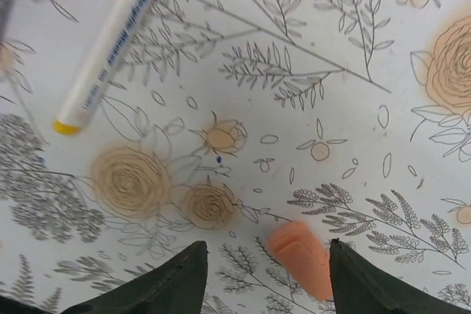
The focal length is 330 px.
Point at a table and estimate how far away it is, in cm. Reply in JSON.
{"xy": [398, 108], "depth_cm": 15.5}
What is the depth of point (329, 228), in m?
0.182
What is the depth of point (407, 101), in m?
0.153
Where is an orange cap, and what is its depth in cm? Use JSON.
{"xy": [300, 256], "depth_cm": 17.4}
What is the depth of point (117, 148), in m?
0.162
